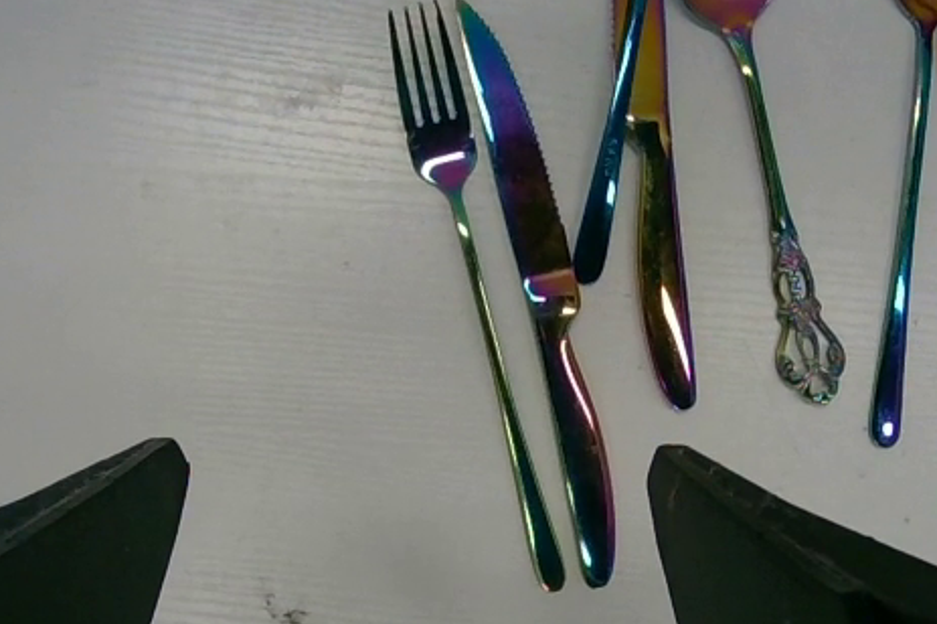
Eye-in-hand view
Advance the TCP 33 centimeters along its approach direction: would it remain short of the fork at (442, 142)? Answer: nope
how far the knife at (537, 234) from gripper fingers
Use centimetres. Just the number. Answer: 15.3
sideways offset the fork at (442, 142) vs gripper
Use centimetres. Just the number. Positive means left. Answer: -0.3
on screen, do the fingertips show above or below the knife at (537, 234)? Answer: below
